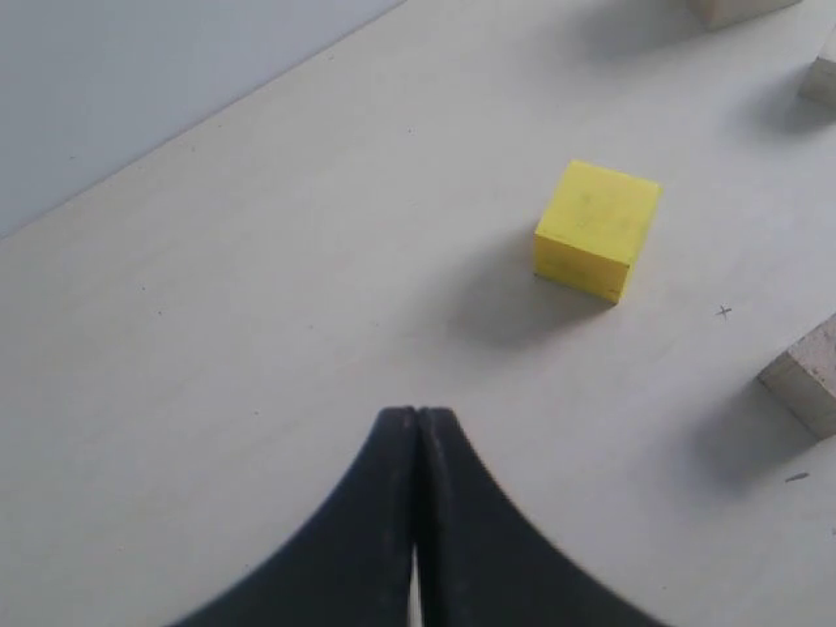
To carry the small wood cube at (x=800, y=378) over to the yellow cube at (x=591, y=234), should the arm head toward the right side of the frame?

no

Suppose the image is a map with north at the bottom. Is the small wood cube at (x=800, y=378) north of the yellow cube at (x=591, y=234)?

yes

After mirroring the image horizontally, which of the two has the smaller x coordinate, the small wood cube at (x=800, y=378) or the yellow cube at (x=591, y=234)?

the small wood cube

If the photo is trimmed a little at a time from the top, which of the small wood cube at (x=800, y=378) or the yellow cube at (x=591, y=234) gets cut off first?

the yellow cube

